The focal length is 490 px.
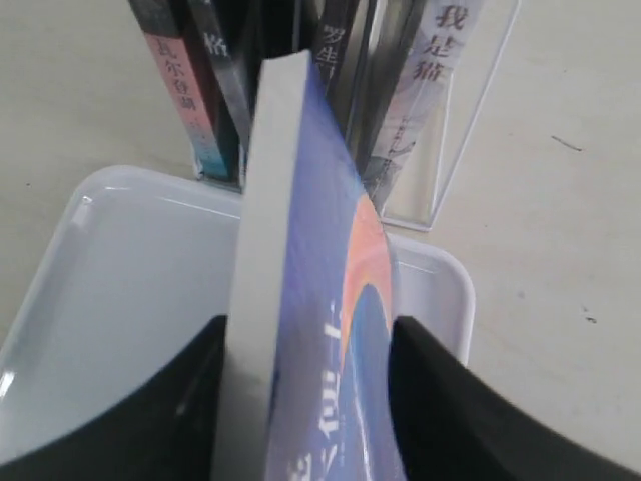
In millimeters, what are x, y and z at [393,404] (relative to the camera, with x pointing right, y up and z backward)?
(18, -46, -124)

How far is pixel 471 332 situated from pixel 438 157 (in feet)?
0.396

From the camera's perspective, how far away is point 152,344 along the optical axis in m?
0.300

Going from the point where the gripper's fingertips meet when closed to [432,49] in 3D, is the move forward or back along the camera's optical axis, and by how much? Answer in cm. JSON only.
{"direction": "forward", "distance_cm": 4.7}

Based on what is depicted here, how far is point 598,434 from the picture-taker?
28.8cm

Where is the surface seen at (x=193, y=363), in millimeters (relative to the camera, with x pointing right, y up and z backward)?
(-23, -26, -91)

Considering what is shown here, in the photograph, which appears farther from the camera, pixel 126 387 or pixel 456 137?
pixel 456 137

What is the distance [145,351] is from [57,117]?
0.181m

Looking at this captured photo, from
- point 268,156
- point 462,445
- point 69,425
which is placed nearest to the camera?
point 462,445

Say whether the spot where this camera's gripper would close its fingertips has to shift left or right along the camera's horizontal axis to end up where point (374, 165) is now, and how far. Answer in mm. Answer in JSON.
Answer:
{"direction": "right", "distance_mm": 27}

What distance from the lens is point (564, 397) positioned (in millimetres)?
295

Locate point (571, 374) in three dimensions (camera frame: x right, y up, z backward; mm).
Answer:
(152, -93, -300)

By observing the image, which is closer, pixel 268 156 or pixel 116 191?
pixel 268 156

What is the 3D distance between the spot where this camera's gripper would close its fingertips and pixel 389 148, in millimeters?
127

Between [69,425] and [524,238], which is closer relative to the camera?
[69,425]

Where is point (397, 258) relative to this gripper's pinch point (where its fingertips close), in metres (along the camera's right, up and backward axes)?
(0.050, 0.007, -0.194)

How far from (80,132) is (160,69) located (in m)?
0.158

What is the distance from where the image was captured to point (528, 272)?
0.321 meters

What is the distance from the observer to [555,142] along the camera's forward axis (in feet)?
1.159

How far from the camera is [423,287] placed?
313mm

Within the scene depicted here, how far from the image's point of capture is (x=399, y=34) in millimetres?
185

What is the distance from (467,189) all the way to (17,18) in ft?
1.192

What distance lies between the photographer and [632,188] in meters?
0.342

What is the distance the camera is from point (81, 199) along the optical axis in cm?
32.5

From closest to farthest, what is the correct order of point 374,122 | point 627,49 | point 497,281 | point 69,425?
point 374,122, point 69,425, point 497,281, point 627,49

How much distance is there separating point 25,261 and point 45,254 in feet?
0.048

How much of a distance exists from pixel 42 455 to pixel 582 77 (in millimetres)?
410
